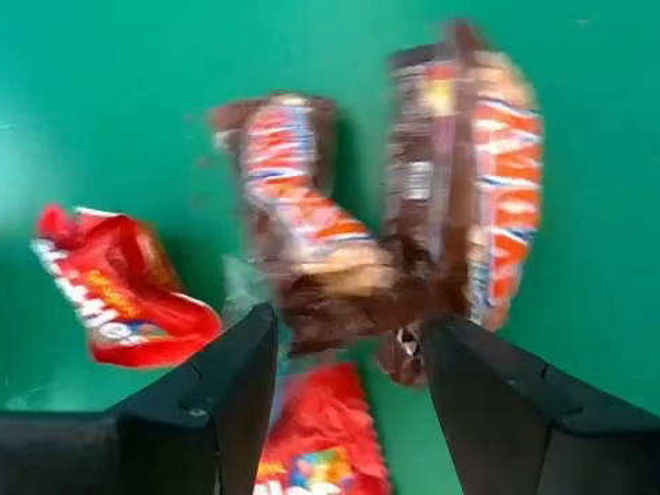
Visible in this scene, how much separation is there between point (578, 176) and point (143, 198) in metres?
0.14

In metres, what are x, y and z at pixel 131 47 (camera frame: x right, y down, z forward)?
(-0.081, -0.082, 0.175)

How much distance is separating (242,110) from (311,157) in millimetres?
29

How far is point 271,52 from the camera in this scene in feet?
0.50

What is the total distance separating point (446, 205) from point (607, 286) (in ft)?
0.15

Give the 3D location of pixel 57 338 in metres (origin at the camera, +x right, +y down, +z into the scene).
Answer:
(-0.117, 0.039, 0.181)

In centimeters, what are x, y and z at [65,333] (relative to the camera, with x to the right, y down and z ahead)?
(-11.2, 3.6, 17.9)

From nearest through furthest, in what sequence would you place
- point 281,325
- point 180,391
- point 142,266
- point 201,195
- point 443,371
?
1. point 180,391
2. point 443,371
3. point 281,325
4. point 142,266
5. point 201,195

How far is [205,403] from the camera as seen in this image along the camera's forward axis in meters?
0.06

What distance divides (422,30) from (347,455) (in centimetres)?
12.6

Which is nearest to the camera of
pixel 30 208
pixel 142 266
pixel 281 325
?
pixel 281 325

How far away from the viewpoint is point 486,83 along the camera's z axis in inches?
4.17

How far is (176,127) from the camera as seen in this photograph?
16.5 cm

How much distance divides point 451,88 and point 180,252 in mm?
107

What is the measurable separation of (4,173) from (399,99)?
0.628 feet

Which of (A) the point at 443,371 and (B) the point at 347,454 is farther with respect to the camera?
(B) the point at 347,454

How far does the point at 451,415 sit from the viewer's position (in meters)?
0.09

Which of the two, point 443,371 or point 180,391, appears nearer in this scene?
point 180,391

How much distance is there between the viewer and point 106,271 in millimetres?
128

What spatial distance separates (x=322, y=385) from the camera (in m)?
0.13

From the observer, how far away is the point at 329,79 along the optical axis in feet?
0.47

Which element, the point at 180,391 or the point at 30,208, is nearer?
the point at 180,391

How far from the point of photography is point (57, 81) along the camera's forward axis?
19.0 centimetres
